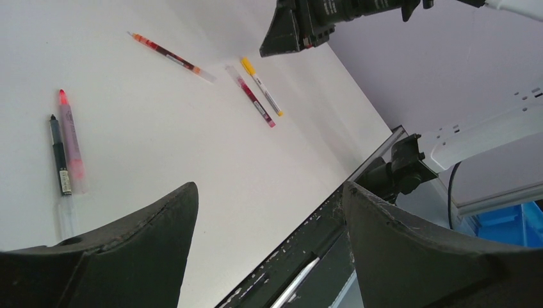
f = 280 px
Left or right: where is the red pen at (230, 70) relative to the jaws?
left

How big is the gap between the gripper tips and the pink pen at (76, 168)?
~28.0cm

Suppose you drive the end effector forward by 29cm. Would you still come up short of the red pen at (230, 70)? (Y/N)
Y

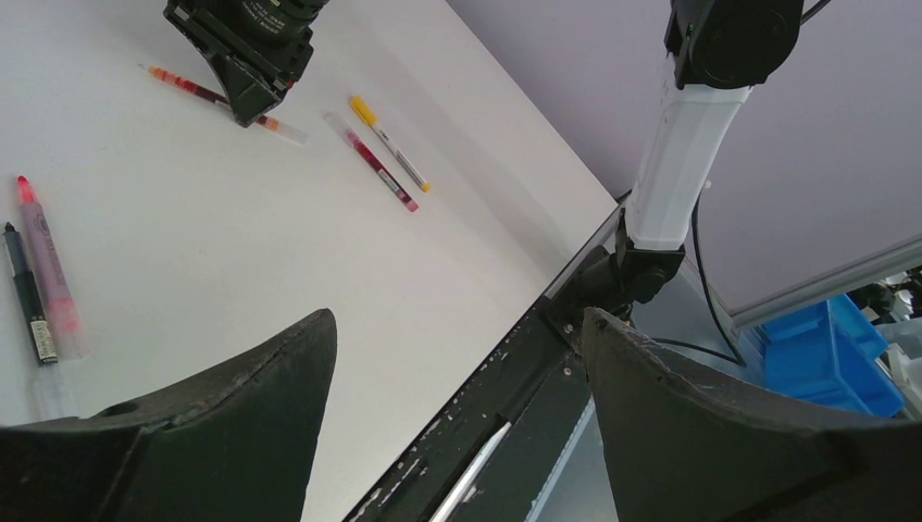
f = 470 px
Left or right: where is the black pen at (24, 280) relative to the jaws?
left

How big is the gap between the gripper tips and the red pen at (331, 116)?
~44.2cm

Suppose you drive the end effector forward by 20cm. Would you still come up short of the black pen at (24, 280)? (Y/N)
N

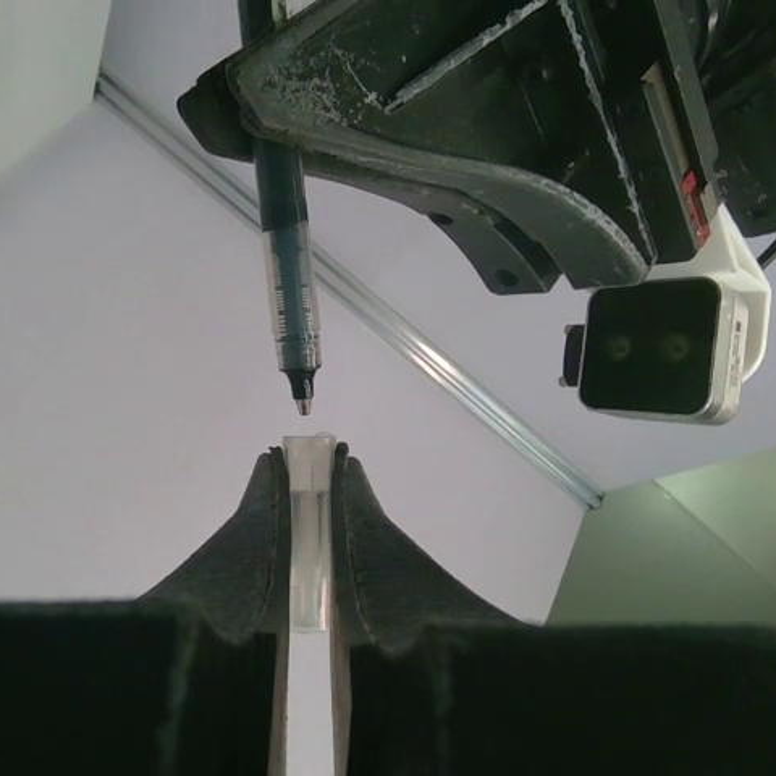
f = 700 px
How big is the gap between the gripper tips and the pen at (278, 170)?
~6.2cm

